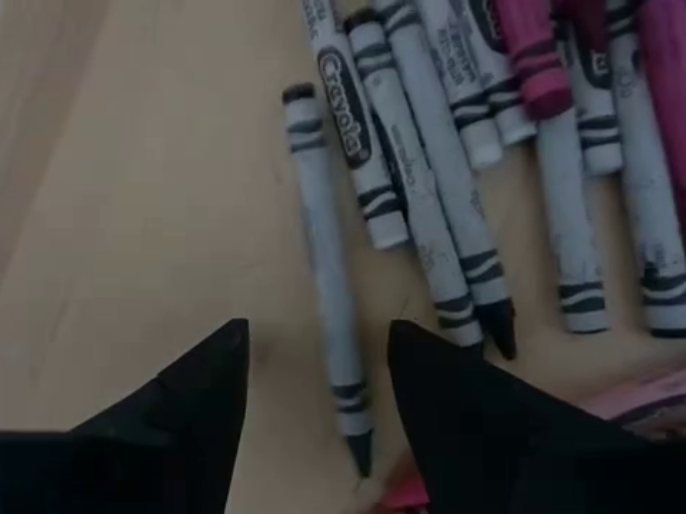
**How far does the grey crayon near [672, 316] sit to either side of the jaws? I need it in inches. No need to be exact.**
3 in right.

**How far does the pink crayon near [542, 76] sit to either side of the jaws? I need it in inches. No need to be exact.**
2 in right.

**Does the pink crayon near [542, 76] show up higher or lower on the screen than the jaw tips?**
Higher.

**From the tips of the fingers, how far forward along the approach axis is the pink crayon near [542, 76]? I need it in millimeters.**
7 mm.

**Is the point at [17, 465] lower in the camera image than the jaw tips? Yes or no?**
Yes.

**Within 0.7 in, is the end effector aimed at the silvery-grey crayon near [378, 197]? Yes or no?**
No.

